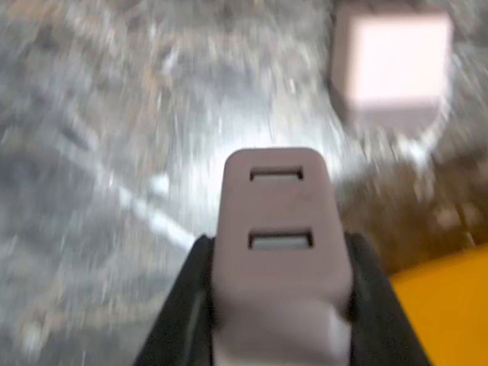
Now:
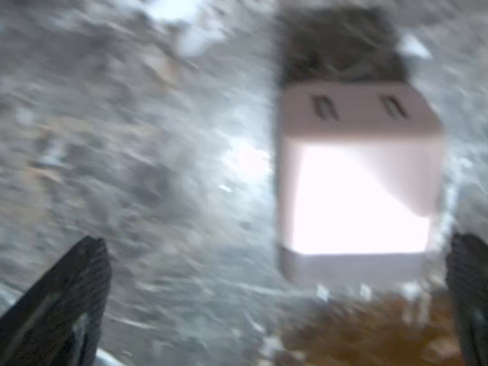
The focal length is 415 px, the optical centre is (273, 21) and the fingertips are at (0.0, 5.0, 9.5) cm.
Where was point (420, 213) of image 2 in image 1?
[438, 74]
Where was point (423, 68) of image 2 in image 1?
out of view
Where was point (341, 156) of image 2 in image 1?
[390, 32]
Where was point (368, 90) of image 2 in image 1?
out of view
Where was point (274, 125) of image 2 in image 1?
[328, 33]
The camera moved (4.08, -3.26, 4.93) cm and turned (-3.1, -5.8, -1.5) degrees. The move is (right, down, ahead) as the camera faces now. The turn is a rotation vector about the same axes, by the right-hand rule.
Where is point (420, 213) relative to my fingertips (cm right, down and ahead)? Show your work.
Match in image 1: (438, 74)
Lens distortion: small
Without the rotation = (438, 74) rotated by (3.1, 5.8, 1.5) degrees = (486, 58)
Disparity in y = 58 − 213 = -155 px
Pixels from centre = 58 − 21 = 37 px
Depth = (focal length × move down − pixels from centre × move ahead) ÷ disparity = (415 × (-3.26) − 37 × 4.93) ÷ (-155) = (-1352.9 − 182.41) ÷ (-155) = -1535.31 ÷ (-155) = 9.9 cm
Right of the camera ≈ 3.5 cm
Down from the camera ≈ 4.3 cm
From the fingertips = (right, down, depth) − fingertips = (3.5, 4.3, 9.9) − (0.0, 5.0, 9.5) = (3.5, -0.7, 0.4) cm
Would closing now pinch that exact spot? maybe
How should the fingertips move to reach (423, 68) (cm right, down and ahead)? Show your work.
Match in image 1: out of view, so can't triangulate
Estimated depth ≈ 11.7 cm
Right of the camera = (x − centre x) × depth ÷ focal length = (423 − 273) × 11.7 ÷ 415 = 4.2 cm
Down from the camera = (y − centre y) × depth ÷ focal length = (68 − 21) × 11.7 ÷ 415 = 1.3 cm
From the fingertips = (right, down, depth) − fingertips = (4.2, 1.3, 11.7) − (0.0, 5.0, 9.5) = (4.2, -3.7, 2.2) cm
Would closing now pinch that exact spot? no
